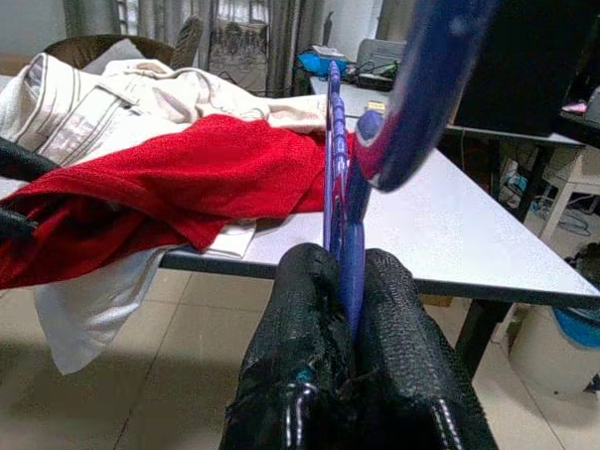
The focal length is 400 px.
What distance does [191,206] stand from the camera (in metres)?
0.330

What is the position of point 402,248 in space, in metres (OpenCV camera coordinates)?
(0.104, 0.024, 0.404)

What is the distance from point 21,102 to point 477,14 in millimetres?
561

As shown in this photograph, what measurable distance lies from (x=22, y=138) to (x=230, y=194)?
226mm

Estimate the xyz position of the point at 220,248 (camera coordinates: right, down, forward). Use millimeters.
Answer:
(-70, 21, 356)

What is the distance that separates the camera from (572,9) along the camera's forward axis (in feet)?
2.813

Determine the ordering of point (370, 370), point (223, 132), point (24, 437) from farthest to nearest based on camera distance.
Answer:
point (24, 437)
point (223, 132)
point (370, 370)

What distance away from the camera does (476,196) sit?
0.561 meters

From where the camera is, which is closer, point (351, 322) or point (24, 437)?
point (351, 322)

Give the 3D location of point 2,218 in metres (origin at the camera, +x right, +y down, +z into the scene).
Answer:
(-0.178, -0.004, 0.243)

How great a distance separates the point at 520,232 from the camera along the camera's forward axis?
0.467m

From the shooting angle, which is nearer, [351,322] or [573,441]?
[351,322]

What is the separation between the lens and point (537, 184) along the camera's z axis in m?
1.043

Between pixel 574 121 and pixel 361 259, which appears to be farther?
pixel 574 121

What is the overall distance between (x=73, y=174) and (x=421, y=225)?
34.9 centimetres

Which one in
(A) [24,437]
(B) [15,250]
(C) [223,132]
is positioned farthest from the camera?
(A) [24,437]

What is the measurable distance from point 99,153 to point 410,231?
338 mm

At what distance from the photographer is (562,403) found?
1062 mm

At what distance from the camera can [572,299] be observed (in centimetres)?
36.8

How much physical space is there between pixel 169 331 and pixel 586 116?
4.115 feet

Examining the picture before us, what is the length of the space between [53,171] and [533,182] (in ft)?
3.634

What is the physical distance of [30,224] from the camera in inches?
9.97

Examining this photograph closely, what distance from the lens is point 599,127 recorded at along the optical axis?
3.064 ft
